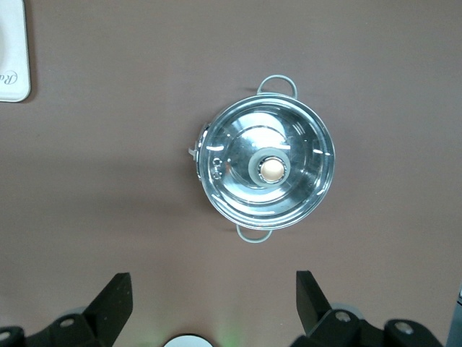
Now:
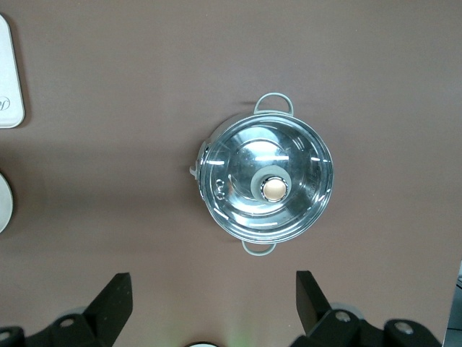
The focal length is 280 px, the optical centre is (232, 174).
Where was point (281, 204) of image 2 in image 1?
[279, 191]
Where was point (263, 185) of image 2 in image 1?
[260, 165]
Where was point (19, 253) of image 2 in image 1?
[12, 226]
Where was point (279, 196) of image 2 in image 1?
[276, 178]
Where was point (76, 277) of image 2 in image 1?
[68, 256]
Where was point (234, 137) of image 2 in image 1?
[236, 122]
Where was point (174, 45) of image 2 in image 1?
[182, 26]
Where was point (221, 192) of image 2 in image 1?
[218, 172]
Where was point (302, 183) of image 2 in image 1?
[302, 171]
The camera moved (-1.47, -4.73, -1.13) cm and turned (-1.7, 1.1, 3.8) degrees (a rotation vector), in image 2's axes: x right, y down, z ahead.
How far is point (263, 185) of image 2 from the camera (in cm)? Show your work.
In image 1: (260, 165)
Lens distortion: small
Without the rotation = (260, 165) rotated by (1.7, -1.1, -3.8) degrees = (254, 155)
Shift in y = 155 - 185 = -30 px
Pixels from centre = 155 - 174 = -19 px
Depth = (focal length * move down - pixels from centre * move ahead) / shift = (280 * (-4.73) - (-19) * (-1.13)) / (-30) = (-1324.4 - 21.47) / (-30) = -1345.87 / (-30) = 44.9 cm
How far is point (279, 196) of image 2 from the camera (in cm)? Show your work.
In image 1: (276, 178)
Lens distortion: small
Without the rotation = (276, 178) rotated by (1.7, -1.1, -3.8) degrees = (270, 167)
Shift in y = 167 - 196 = -29 px
Pixels from centre = 167 - 174 = -7 px
Depth = (focal length * move down - pixels from centre * move ahead) / shift = (280 * (-4.73) - (-7) * (-1.13)) / (-29) = (-1324.4 - 7.91) / (-29) = -1332.31 / (-29) = 45.9 cm
